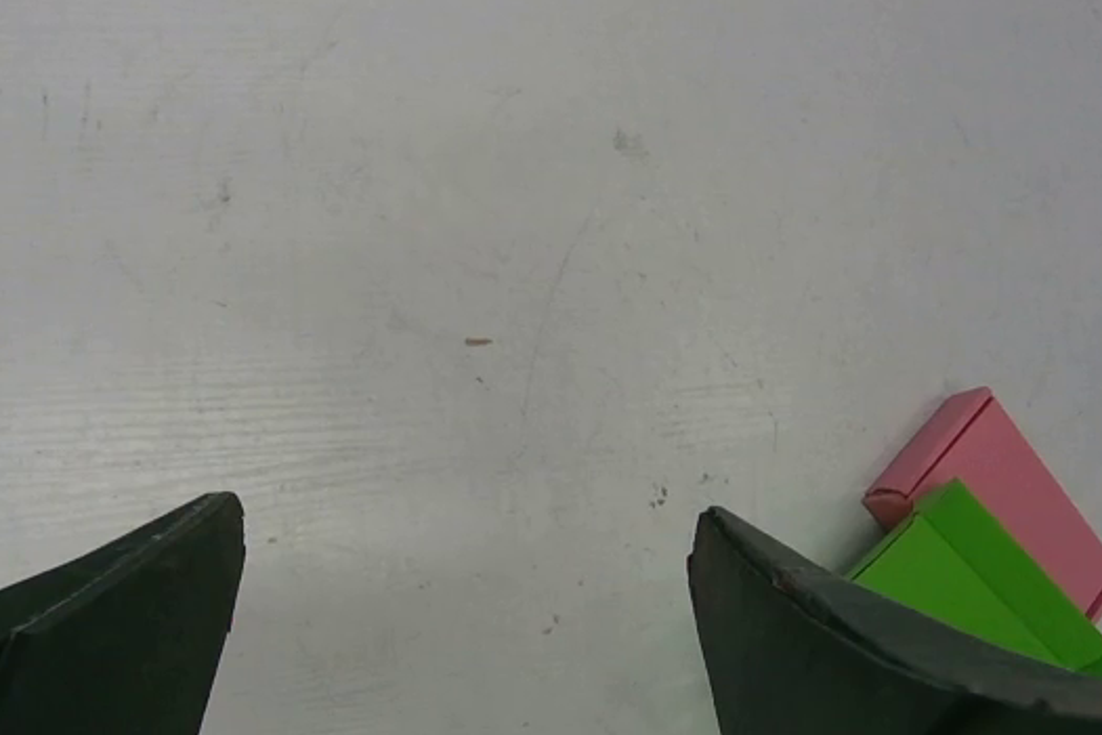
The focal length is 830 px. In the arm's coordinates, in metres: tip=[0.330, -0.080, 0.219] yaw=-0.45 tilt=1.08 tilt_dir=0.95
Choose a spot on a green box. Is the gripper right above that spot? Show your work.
Green box: pixel (949, 561)
Going straight down, the gripper lands at: (340, 544)
Gap right in the image ≈ 0.287 m
Gap up in the image ≈ -0.005 m
Image right, in the arm's axes = (cos(yaw), sin(yaw)) = (cos(-0.45), sin(-0.45)) = (0.900, -0.435)
Image up, in the arm's axes = (-sin(yaw), cos(yaw)) = (0.435, 0.900)
Move = gap right · image right + gap up · image up = 0.287 · (0.900, -0.435) + (-0.005) · (0.435, 0.900) = (0.256, -0.129) m
Goal = tip + move = (0.330, -0.080) + (0.256, -0.129) = (0.586, -0.209) m
Distance to move = √(0.256² + (-0.129)²) = 0.287 m
Lined up (within 0.02 m)? 0.287 ≥ 0.02, so no
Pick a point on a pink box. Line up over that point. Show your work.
Pink box: pixel (968, 442)
Going straight down, the gripper lands at: (340, 544)
Gap right in the image ≈ 0.307 m
Gap up in the image ≈ 0.055 m
Image right, in the arm's axes = (cos(yaw), sin(yaw)) = (cos(-0.45), sin(-0.45)) = (0.900, -0.435)
Image up, in the arm's axes = (-sin(yaw), cos(yaw)) = (0.435, 0.900)
Move = gap right · image right + gap up · image up = 0.307 · (0.900, -0.435) + 0.055 · (0.435, 0.900) = (0.300, -0.084) m
Goal = tip + move = (0.330, -0.080) + (0.300, -0.084) = (0.630, -0.164) m
Distance to move = √(0.300² + (-0.084)²) = 0.312 m
Lined up before moving (within 0.02 m)? 0.312 ≥ 0.02, so no
